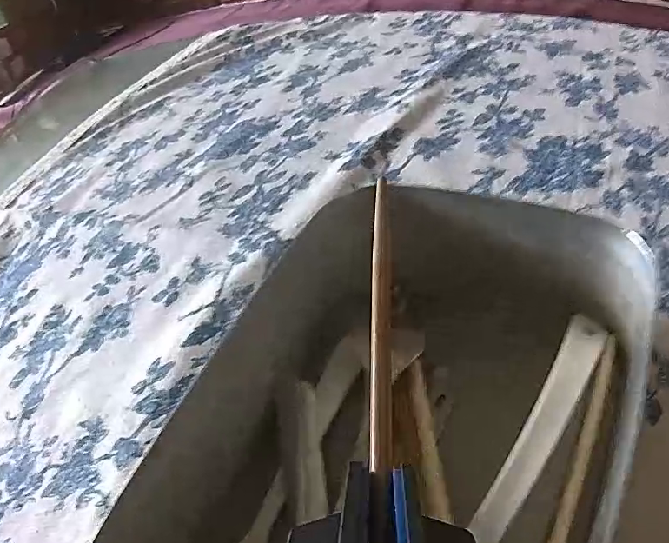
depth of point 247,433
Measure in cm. About 17.6 cm.
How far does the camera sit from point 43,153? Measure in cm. About 51.7 cm.
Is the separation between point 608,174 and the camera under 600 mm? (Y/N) Y.
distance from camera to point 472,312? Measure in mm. About 212 mm.
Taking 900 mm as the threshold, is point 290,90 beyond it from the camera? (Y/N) N.
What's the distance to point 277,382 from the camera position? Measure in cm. About 18.9 cm.
